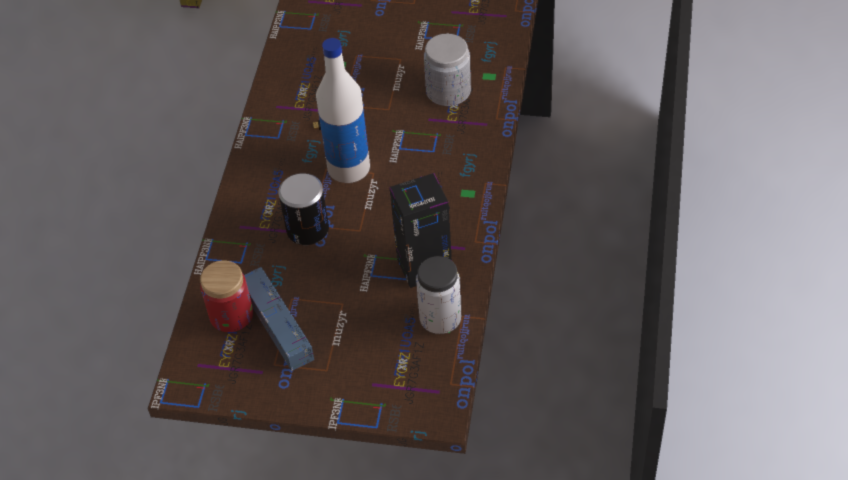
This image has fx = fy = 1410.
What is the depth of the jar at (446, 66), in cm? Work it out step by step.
Actual size ≈ 12.9 cm
Opposite edges: (445, 34), (448, 105)
Size in the image = √((448 − 445)² + (105 − 34)²) = 71 px
Depth = focal length × actual size ÷ size in the image = 1410 × 12.9 ÷ 71 = 256.2 cm
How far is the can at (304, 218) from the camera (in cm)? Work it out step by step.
Actual size ≈ 12.3 cm
Opposite edges: (297, 174), (309, 244)
Size in the image = √((309 − 297)² + (244 − 174)²) = 71 px
Depth = focal length × actual size ÷ size in the image = 1410 × 12.3 ÷ 71 = 244.3 cm
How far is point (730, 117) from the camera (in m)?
3.426
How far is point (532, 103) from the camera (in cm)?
342.6
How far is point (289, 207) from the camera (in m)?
2.324
